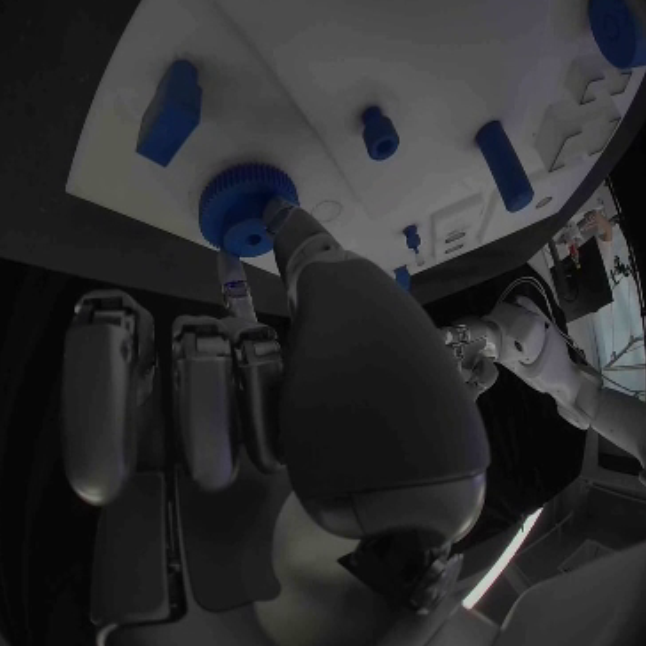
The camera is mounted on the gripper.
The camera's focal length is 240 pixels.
distance from camera to the surface at (336, 48), in inches?
approximately 2.1 inches
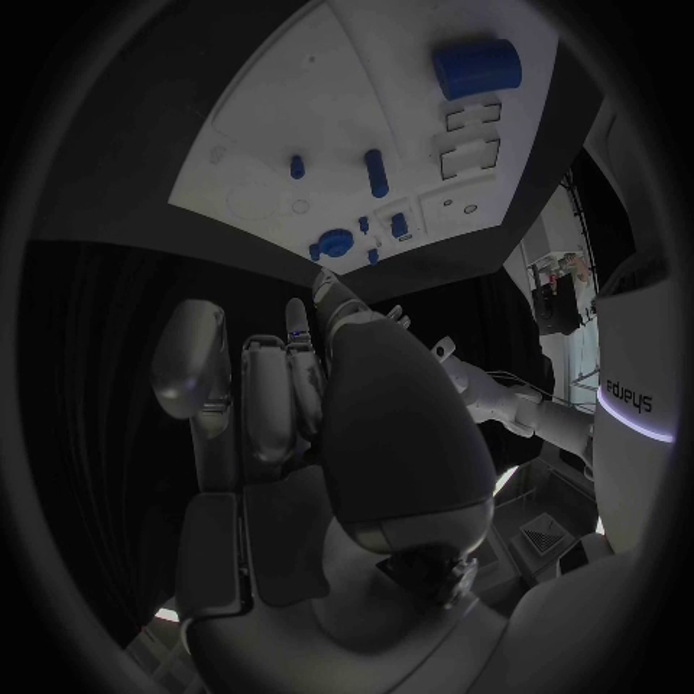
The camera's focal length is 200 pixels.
distance from camera to the surface at (503, 245), in inches?
approximately 14.5 inches
